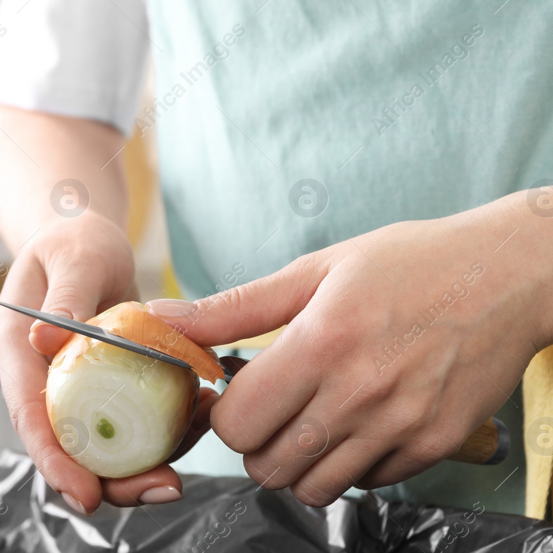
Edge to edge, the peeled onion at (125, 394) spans 0.065 m.
